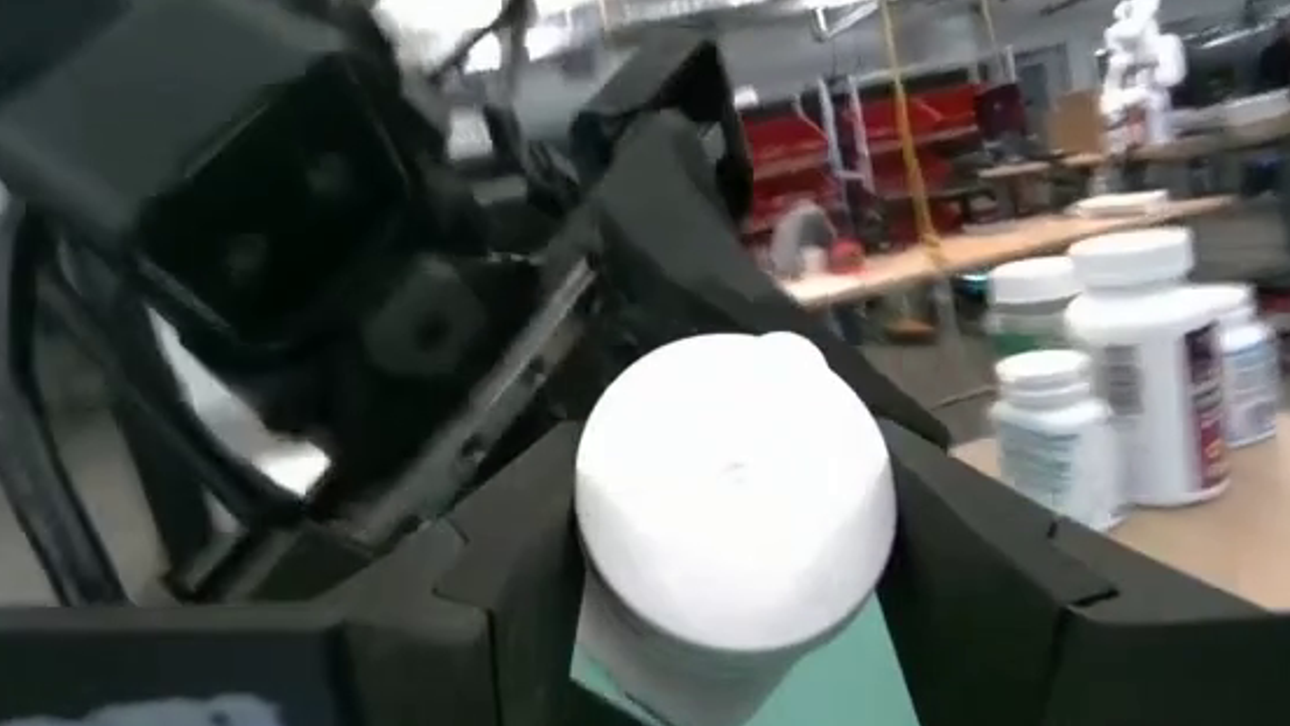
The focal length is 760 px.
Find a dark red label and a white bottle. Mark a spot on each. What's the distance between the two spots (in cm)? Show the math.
Dark red label: pixel (1204, 355), depth ~ 35.3 cm
White bottle: pixel (1141, 318), depth ~ 35.2 cm
Gap in the image plane ~ 3.5 cm
Depth gap = 35.3 - 35.2 = 0.1 cm
Straight-line distance = sqrt(gap in the image plane**2 + depth gap**2) = sqrt(3.5**2 + 0.1**2) = 3.5 cm
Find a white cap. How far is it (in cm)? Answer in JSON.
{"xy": [1141, 257], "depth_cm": 35.3}
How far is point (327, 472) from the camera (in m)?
0.158
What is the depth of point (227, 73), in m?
0.126
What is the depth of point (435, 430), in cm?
16.1
